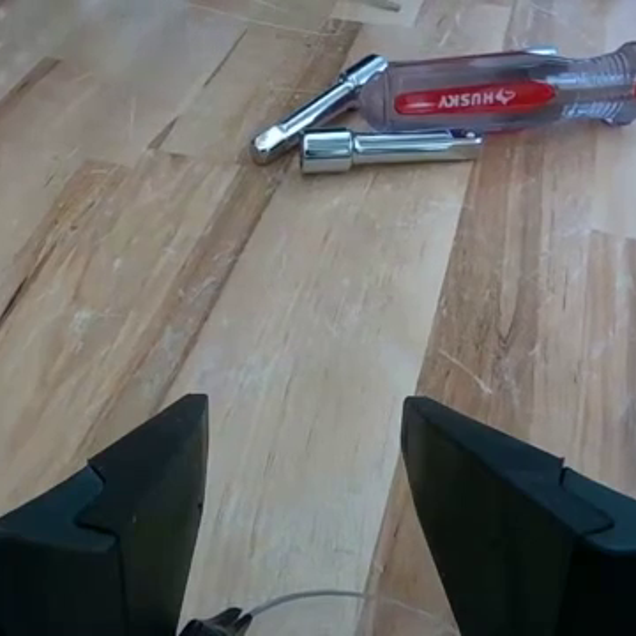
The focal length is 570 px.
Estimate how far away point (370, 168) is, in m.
0.23
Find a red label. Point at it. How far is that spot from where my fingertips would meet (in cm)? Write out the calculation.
Where the fingertips would meet: pixel (305, 424), depth ≈ 11.0 cm
Red label: pixel (520, 96), depth ≈ 21.5 cm
Ahead = object depth − fingertip depth = 21.5 − 11.0 = 10.5 cm
Right of the fingertips ≈ 9.1 cm
Down from the fingertips ≈ -10.5 cm
Distance = √(ahead² + right² + down²) = √(10.5² + 9.1² + (-10.5)²) = 17.4 cm
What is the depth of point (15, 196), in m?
0.23
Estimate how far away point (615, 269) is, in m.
0.19
